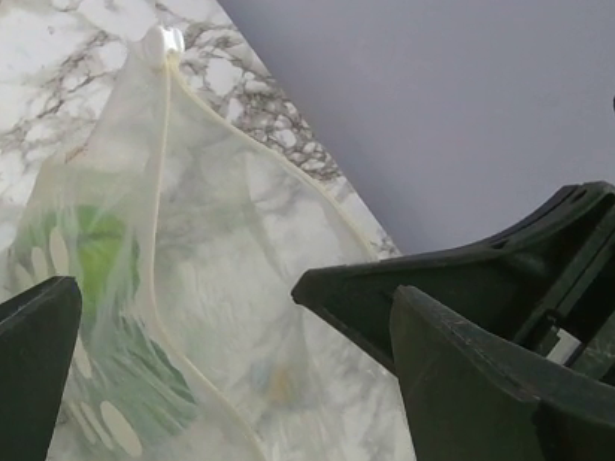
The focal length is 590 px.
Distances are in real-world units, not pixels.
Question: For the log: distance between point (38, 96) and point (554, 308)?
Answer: 41.9 cm

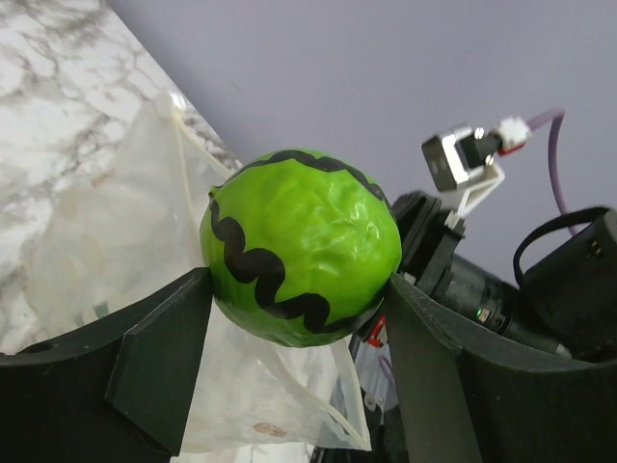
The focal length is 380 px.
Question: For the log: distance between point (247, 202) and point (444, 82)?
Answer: 52.6 cm

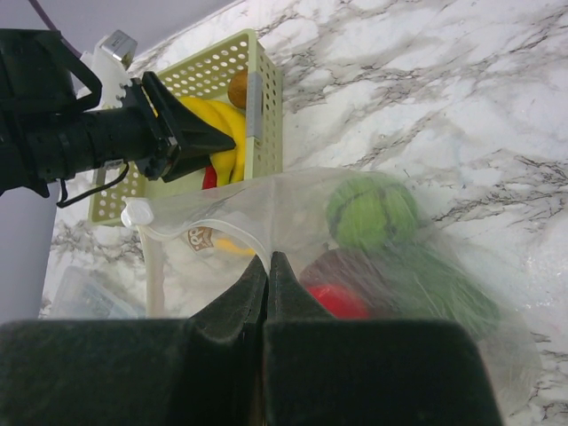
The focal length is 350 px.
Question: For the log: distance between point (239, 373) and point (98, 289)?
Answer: 55.4 cm

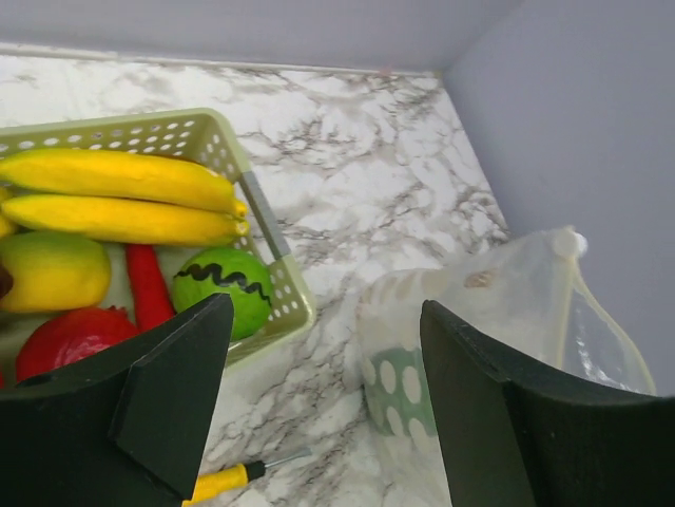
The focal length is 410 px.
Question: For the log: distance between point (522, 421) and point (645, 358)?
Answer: 73.2 cm

